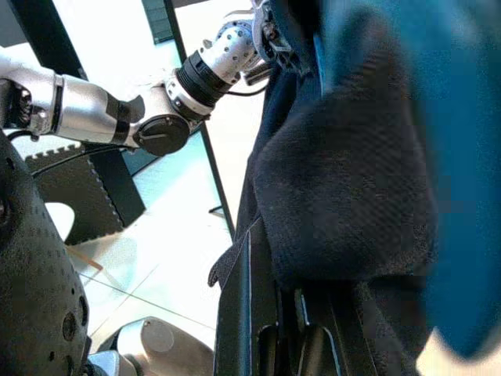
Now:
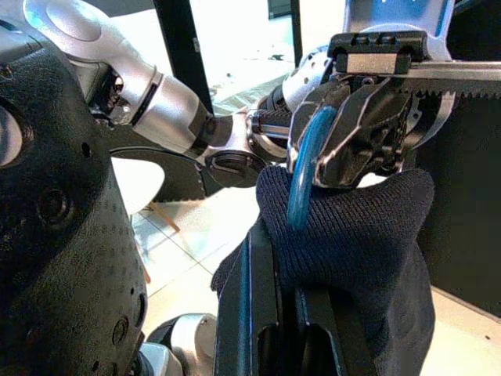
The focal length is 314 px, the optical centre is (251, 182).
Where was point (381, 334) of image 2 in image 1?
on the gripper
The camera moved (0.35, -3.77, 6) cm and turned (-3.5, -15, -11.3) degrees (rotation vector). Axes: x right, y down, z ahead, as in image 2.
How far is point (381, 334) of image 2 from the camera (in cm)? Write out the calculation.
In image 1: it moves with the camera, so can't triangulate
Depth ≈ 8.7 cm
